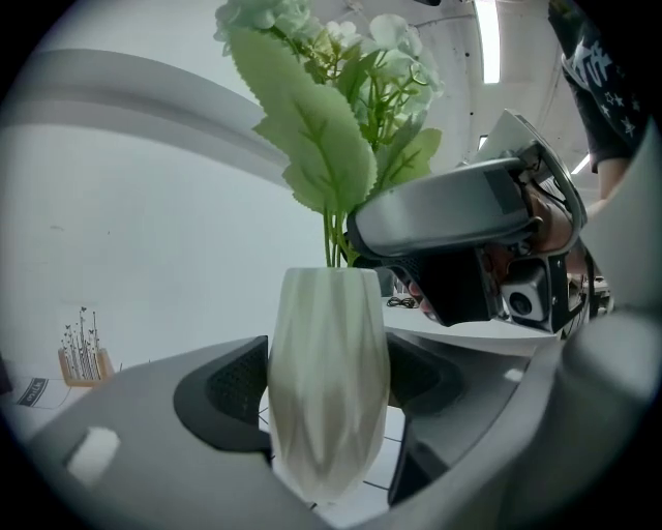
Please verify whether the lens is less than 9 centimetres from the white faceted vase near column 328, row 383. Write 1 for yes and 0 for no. 1
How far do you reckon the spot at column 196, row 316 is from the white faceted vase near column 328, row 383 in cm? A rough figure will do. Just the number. 50
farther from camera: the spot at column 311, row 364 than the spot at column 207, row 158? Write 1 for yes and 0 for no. 0
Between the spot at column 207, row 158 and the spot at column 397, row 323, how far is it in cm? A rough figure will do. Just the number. 97
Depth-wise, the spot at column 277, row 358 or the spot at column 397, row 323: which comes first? spot at column 277, row 358
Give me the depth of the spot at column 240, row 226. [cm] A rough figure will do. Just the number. 49
